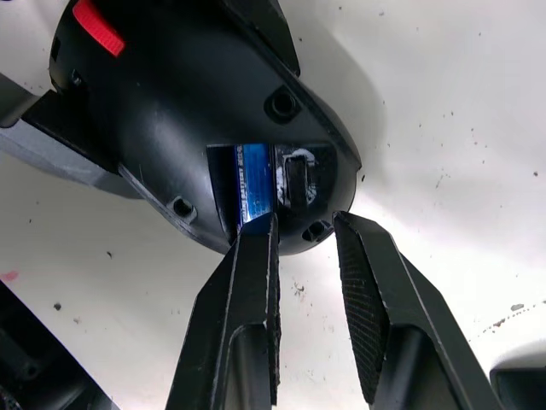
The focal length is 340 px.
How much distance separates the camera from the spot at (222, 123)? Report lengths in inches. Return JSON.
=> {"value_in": 3.5}
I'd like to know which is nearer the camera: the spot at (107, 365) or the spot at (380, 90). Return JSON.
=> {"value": "spot at (380, 90)"}
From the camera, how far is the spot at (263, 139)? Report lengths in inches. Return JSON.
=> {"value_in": 3.6}
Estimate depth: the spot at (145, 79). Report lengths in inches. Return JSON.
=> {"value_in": 3.5}
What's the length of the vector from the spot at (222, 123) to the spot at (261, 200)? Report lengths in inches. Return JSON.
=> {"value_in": 1.0}
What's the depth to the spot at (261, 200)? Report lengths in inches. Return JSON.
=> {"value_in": 3.9}
